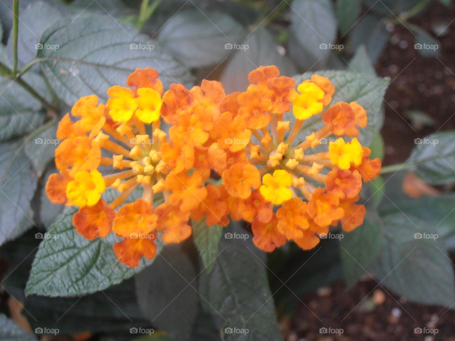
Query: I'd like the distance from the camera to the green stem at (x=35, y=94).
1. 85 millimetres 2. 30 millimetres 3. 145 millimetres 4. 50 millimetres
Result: 3
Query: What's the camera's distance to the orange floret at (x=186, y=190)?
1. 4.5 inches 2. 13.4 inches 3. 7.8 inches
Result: 1
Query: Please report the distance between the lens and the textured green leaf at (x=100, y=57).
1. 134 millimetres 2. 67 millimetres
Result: 1
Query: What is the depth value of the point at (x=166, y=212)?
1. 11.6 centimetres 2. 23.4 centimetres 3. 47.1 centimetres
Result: 1
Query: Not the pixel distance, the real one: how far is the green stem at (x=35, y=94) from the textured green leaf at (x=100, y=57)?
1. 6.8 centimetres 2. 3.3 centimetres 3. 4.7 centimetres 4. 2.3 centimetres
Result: 4
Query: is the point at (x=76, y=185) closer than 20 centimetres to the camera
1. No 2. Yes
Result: 2
